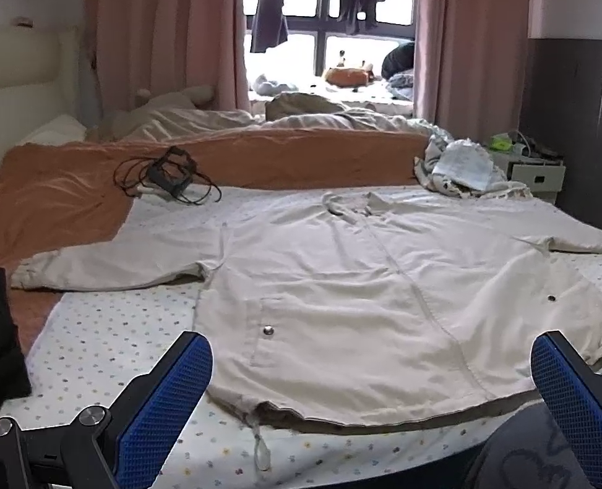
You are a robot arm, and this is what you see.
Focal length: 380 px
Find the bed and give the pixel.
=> x=132, y=337
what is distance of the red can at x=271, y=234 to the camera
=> can't see any red can
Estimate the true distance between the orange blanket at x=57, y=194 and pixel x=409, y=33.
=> 109.1 inches
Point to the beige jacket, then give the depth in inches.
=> x=367, y=281, 25.1 inches
